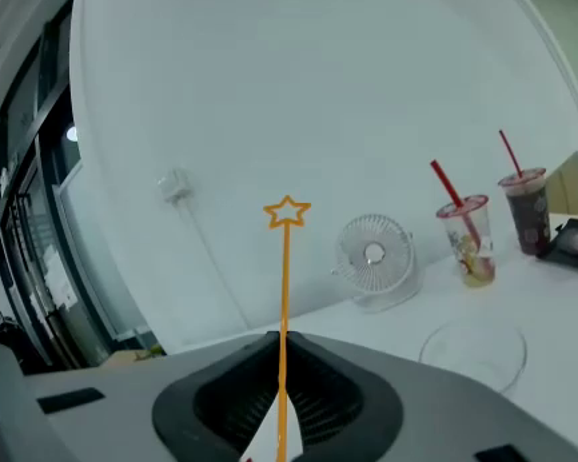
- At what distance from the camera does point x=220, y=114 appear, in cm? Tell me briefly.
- Roughly 53.1 cm from the viewpoint.
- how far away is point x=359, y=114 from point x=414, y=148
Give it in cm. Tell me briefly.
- Approximately 18.3 cm.
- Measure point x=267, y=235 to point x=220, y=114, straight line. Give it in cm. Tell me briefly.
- 38.8 cm
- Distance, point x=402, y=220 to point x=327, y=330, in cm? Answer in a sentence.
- I get 35.9 cm.
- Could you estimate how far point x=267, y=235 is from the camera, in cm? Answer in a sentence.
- Its depth is about 56.6 cm.
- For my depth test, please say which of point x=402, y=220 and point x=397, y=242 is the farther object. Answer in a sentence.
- I think point x=402, y=220.
